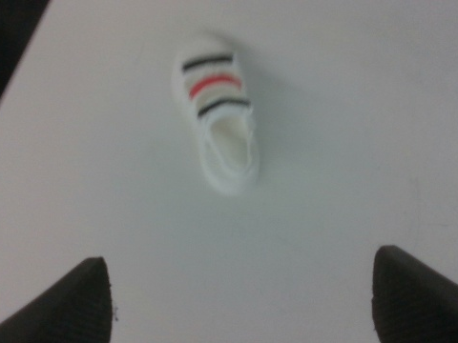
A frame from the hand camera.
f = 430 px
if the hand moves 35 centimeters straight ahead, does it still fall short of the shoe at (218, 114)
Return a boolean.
false

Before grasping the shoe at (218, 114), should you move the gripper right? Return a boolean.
false

